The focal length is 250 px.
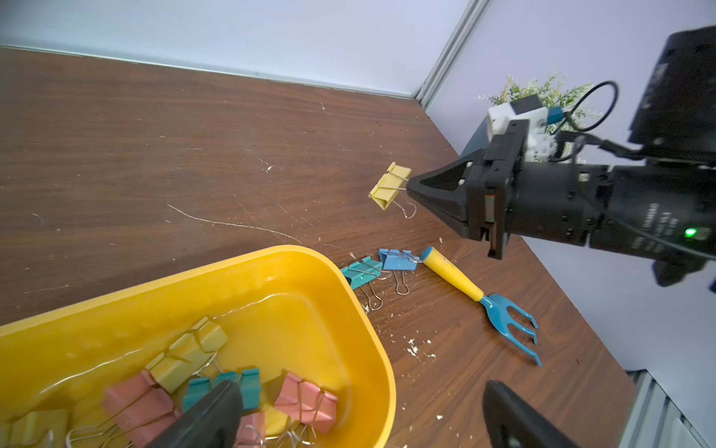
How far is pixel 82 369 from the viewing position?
177 mm

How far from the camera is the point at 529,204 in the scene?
189 millimetres

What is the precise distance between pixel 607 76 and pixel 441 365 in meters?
0.51

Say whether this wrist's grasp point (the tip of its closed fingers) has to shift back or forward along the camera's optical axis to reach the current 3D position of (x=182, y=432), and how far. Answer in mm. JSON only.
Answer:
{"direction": "back", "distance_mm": 30}

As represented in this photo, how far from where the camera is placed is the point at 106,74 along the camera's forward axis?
31.8 centimetres

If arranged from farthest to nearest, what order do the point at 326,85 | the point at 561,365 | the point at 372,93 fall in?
the point at 372,93 → the point at 326,85 → the point at 561,365

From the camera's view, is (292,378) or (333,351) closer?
(292,378)

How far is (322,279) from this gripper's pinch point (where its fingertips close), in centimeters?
14.8

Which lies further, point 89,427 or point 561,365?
point 561,365

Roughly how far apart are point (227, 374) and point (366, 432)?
119mm

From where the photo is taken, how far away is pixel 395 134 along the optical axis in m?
0.53

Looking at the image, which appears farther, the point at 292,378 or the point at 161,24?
the point at 161,24

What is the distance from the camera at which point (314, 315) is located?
0.858ft

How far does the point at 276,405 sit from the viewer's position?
0.671 feet

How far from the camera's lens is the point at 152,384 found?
0.592ft

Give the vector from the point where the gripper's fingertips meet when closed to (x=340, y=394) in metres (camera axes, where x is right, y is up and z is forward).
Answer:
(-0.017, -0.082, 0.136)

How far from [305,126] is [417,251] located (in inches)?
10.56

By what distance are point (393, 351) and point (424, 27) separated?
1.979ft

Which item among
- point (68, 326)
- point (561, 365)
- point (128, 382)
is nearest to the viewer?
point (68, 326)

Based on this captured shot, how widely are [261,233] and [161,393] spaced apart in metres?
0.16

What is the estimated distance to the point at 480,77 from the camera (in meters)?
0.56

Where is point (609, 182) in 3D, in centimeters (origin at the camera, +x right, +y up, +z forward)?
(16.7, 3.7, 16.6)

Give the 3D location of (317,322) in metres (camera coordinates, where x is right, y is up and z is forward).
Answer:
(-0.042, -0.078, 0.260)

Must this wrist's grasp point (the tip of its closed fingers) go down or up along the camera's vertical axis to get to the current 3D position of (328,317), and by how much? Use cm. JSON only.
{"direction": "down", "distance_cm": 2.2}

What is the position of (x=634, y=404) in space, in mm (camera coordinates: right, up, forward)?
(439, -241, 396)

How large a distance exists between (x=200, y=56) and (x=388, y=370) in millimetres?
491

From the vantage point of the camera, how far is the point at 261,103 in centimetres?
40.7
